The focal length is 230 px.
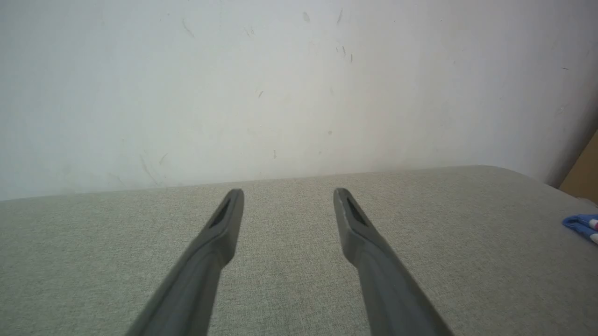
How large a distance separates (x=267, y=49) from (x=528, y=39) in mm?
631

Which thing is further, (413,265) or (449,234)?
(449,234)

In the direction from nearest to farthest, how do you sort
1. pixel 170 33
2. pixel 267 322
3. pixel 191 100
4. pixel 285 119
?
pixel 267 322
pixel 170 33
pixel 191 100
pixel 285 119

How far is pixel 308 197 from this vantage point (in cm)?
33.0

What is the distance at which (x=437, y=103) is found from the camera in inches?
21.58

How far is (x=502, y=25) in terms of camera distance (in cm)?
49.7

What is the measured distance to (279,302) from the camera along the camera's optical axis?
0.601 feet

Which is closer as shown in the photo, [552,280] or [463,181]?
[552,280]

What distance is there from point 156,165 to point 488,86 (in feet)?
2.591

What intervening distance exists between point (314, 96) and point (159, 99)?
290mm

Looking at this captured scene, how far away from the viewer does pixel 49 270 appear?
201 mm

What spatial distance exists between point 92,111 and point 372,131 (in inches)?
21.80

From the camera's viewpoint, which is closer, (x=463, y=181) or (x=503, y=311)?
(x=503, y=311)

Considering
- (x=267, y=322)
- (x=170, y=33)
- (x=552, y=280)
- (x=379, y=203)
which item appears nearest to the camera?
(x=267, y=322)

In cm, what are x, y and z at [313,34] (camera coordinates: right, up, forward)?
(3.0, 23.2, 41.9)

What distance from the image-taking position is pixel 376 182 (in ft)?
1.238

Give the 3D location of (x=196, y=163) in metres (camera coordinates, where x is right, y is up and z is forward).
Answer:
(-0.209, -0.003, 0.482)

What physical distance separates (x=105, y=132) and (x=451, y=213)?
0.579 meters

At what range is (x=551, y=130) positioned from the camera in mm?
688

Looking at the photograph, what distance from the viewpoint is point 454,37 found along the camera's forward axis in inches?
19.03

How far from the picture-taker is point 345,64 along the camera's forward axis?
18.01 inches

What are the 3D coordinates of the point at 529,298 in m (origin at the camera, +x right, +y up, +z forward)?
(0.202, -0.120, 0.189)

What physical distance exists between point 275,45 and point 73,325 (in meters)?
0.434
